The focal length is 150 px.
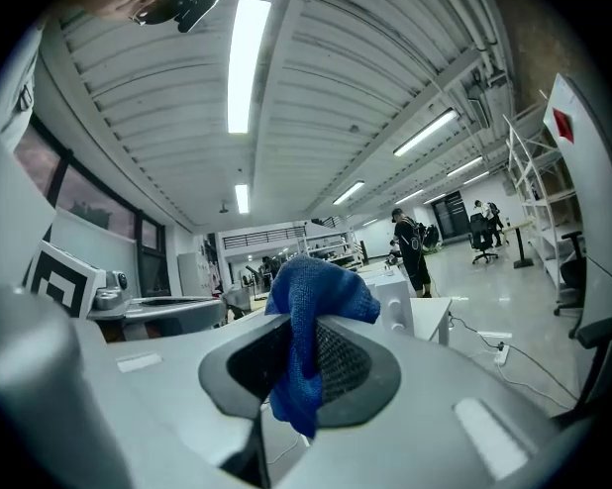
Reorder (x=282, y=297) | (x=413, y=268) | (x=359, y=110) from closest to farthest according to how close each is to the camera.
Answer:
(x=282, y=297), (x=359, y=110), (x=413, y=268)

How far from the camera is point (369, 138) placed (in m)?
2.035

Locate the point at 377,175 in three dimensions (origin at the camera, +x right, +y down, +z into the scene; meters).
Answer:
(1.789, -1.703, 3.300)

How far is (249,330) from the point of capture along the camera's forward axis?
73 mm

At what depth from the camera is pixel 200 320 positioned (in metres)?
0.112

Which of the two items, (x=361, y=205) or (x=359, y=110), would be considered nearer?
(x=359, y=110)

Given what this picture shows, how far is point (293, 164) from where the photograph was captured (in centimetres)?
241.2

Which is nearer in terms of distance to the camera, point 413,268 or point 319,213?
point 413,268

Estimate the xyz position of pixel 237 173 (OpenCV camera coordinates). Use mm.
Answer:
(-1158, -1193, 2231)

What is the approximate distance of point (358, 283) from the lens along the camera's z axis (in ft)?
0.361

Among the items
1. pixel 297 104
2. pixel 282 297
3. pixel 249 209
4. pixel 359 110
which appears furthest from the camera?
pixel 249 209

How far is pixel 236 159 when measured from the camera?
191.3 centimetres

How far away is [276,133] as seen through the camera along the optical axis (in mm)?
1642

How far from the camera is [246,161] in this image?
2020mm

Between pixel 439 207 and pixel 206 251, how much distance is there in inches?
286.76

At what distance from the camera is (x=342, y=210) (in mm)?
4393

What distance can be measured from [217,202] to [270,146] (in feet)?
6.118

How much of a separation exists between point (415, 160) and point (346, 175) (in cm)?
183.5

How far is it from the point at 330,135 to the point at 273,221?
2.698 meters

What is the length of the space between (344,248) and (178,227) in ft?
14.833

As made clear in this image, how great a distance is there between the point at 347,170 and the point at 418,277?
2384 mm

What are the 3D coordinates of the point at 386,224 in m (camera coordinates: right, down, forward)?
(2.502, -0.622, 4.276)

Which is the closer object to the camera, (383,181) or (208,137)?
(208,137)
